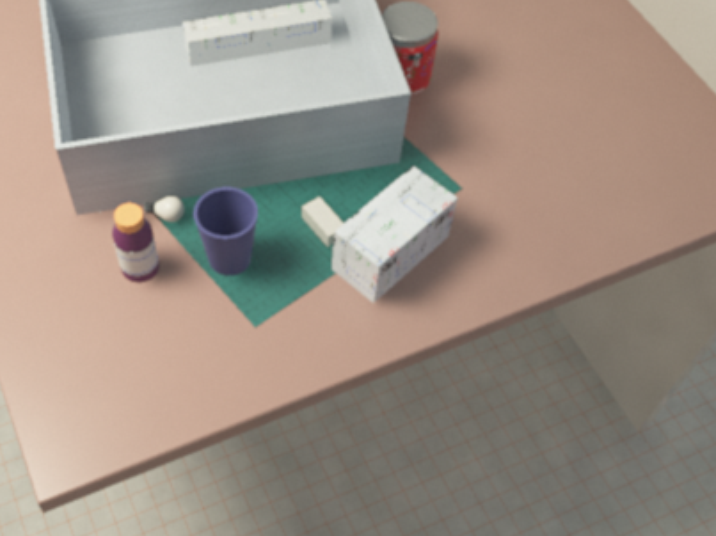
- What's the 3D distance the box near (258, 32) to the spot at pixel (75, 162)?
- 1 foot.
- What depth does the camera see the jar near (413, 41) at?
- 4 feet.
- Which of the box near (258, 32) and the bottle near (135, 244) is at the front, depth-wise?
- The bottle.
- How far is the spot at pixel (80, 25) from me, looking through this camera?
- 4 feet.
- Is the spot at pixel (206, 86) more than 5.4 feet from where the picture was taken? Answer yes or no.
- No.
